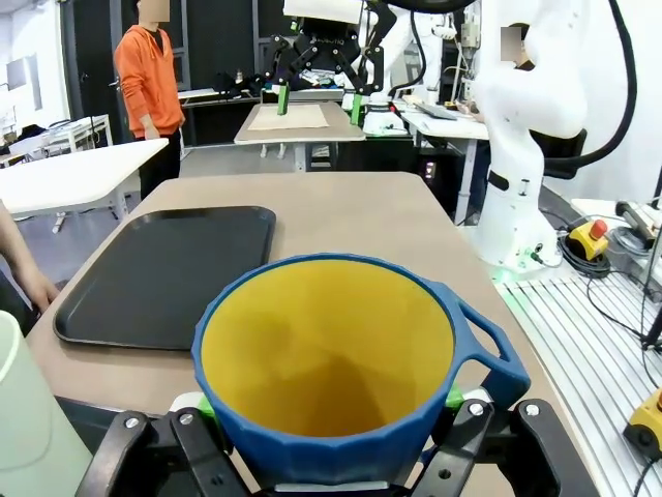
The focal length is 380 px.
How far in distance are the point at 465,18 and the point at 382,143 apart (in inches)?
144.48

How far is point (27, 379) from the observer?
5.24 inches

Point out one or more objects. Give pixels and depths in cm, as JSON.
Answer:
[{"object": "mug", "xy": [331, 353], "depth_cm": 14.9}]

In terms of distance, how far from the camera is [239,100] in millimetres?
3798

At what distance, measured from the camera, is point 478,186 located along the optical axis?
7.183 ft

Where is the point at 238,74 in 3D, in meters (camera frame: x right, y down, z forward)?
(-1.059, -2.083, 3.889)

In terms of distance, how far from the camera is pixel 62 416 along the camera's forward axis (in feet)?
0.55

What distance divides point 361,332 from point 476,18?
16.632 ft

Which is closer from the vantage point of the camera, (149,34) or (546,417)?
(546,417)

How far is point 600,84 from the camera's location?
2018 millimetres

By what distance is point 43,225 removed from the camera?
2.65 meters

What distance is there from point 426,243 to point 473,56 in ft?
15.20

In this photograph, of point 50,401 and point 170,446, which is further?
point 50,401

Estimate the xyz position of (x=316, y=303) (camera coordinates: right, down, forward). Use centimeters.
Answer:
(-0.5, 1.8, 14.1)

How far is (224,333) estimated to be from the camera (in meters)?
0.12

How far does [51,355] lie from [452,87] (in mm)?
5070

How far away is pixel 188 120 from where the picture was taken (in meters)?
4.04

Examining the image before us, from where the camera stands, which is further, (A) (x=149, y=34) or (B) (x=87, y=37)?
(B) (x=87, y=37)
